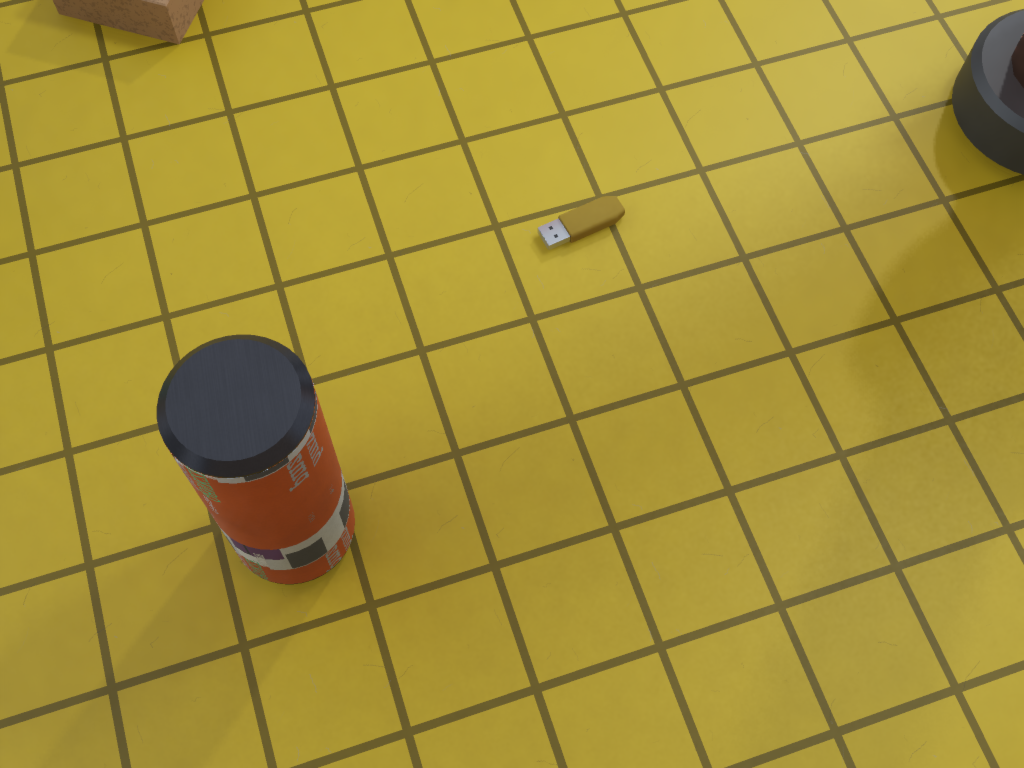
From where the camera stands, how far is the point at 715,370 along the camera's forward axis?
0.545 metres

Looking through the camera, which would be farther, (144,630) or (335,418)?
(335,418)

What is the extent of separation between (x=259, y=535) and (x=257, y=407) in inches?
2.71

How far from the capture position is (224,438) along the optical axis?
0.382 metres

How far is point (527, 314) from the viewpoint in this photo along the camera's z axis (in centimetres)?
55.7

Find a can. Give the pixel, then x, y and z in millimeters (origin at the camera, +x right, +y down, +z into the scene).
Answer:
[259, 455], at (-83, 23, 380)

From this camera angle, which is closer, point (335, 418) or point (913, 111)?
point (335, 418)

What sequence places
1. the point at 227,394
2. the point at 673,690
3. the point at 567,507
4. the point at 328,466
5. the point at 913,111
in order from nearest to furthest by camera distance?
1. the point at 227,394
2. the point at 328,466
3. the point at 673,690
4. the point at 567,507
5. the point at 913,111

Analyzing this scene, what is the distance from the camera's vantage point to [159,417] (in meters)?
0.388

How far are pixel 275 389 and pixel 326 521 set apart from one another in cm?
8.3

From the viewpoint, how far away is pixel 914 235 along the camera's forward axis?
1.901ft

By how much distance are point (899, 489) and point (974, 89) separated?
0.214m

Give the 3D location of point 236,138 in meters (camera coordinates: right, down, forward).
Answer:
(-0.142, -0.127, 0.600)

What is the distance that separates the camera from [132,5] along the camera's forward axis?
1.993ft

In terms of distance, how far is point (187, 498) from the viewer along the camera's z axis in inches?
20.24

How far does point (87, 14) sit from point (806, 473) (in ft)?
1.461

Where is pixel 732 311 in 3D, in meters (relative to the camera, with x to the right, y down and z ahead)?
(0.106, -0.035, 0.559)

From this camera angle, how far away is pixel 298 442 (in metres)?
0.386
